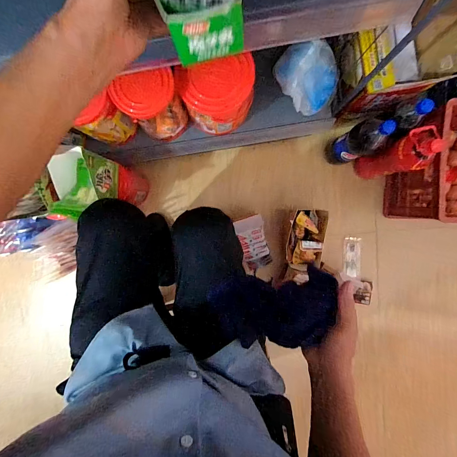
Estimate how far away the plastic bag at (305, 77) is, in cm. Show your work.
Endpoints: (305, 41), (305, 116)
Real size ≈ 18.7 cm
Size in the image = 116 − 41 = 75 px
Focal length ≈ 260 px
Distance from the camera = focal length × real size ÷ size in the image = 260 × 18.7 ÷ 75 = 64.8 cm
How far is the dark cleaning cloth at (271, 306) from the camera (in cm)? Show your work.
Endpoints: (209, 303), (337, 282)
Real size ≈ 21.5 cm
Size in the image = √((337 − 209)² + (303 − 282)²) = 130 px
Distance from the camera = focal length × real size ÷ size in the image = 260 × 21.5 ÷ 130 = 43.0 cm
